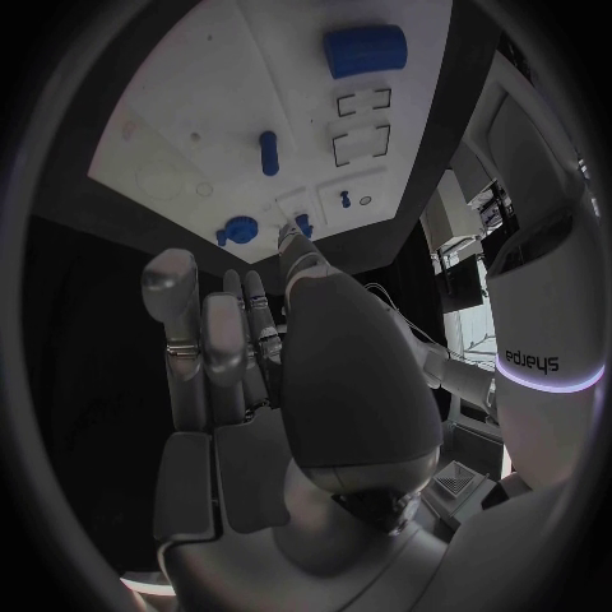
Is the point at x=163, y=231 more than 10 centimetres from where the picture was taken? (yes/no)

Yes.

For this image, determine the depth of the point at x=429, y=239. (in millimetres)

1360 millimetres.

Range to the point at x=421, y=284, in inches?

53.7 inches.

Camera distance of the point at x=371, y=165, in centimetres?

20.6 centimetres.

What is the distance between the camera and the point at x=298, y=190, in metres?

0.237 metres.

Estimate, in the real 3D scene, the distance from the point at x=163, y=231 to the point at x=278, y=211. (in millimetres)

206 millimetres.

